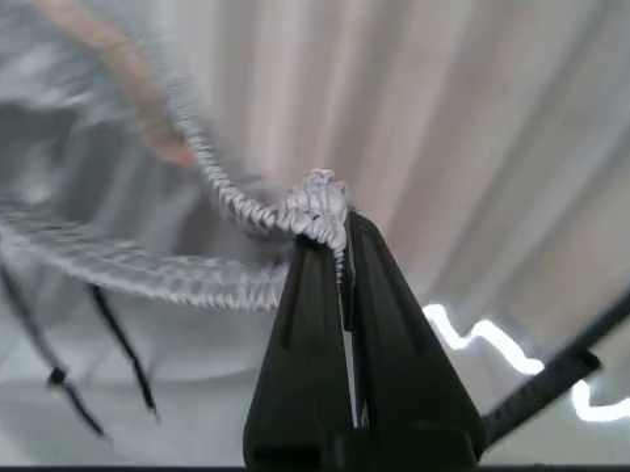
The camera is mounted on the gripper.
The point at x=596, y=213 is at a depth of 105.3 centimeters.
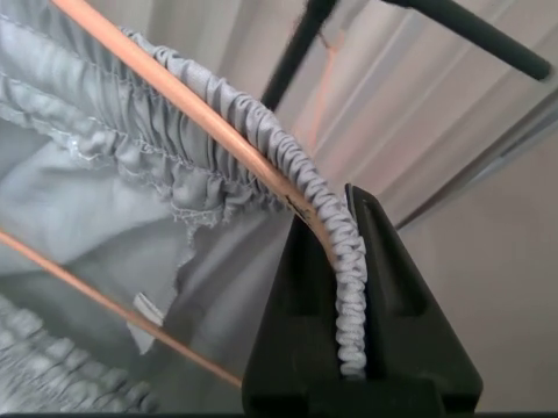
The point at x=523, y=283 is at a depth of 105.1 centimeters.
